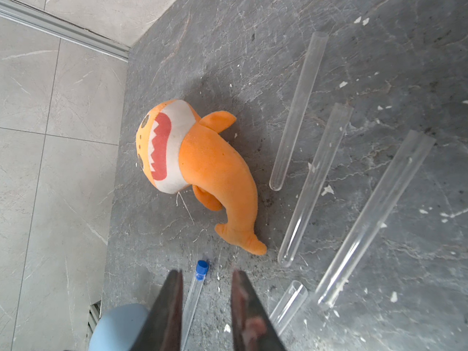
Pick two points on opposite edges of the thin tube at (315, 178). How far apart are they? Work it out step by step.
Physical span ≈ 15.2 cm
Endpoints: (282, 266), (344, 105)
Apparent span = sqrt((344 - 282)^2 + (266 - 105)^2) = 173 px
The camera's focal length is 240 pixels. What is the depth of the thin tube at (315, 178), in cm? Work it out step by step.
Depth = focal length * physical span / apparent span = 240 * 15.2 / 173 = 21.1 cm
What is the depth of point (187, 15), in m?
0.47
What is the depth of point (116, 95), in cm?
76.7
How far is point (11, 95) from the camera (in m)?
0.62
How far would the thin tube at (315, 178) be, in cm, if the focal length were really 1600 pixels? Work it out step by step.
Depth = focal length * physical span / apparent span = 1600 * 15.2 / 173 = 140.6 cm
